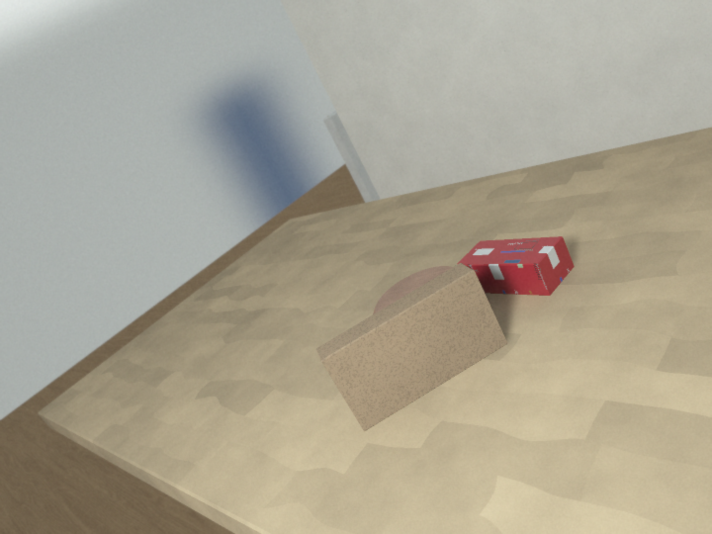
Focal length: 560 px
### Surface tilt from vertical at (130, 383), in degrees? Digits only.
90

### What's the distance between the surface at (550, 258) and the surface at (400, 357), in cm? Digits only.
14

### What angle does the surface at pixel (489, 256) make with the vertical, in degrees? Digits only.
90

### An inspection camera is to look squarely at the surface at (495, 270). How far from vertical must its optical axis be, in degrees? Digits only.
89

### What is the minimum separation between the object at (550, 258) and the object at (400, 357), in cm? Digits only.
5

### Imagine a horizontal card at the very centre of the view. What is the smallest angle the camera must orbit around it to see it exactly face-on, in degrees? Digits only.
71

